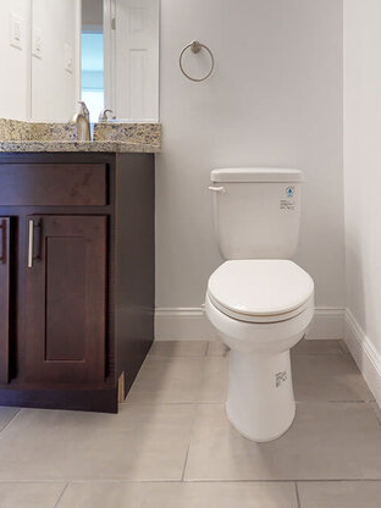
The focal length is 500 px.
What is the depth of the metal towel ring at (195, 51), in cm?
234.0
